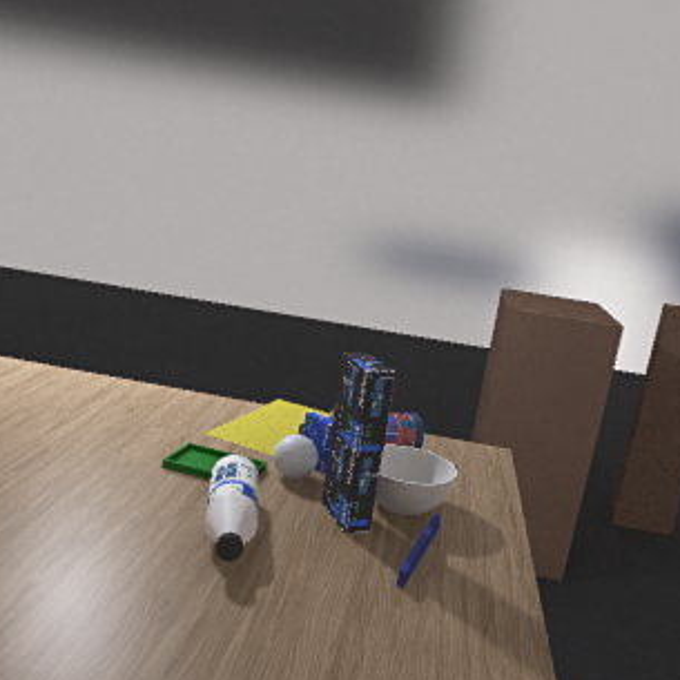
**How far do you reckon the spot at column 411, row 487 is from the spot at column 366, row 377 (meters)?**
0.183 m

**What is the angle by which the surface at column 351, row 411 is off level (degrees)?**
89 deg

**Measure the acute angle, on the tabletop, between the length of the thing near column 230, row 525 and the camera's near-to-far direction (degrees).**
8 deg

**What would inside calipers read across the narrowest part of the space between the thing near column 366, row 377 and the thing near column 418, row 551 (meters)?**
0.071 m

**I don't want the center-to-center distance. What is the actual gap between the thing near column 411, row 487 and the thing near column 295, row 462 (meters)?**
0.069 m

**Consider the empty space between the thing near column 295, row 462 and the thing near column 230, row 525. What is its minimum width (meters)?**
0.068 m

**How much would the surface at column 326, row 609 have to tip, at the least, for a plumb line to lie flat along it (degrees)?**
90 deg

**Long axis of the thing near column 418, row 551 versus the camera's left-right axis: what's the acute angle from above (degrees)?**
69 deg

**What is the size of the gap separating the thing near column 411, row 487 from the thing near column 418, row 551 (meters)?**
0.015 m

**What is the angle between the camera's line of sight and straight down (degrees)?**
77 deg

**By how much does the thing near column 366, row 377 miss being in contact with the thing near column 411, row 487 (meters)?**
0.014 m

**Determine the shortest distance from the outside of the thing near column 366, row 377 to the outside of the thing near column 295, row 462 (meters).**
0.054 m

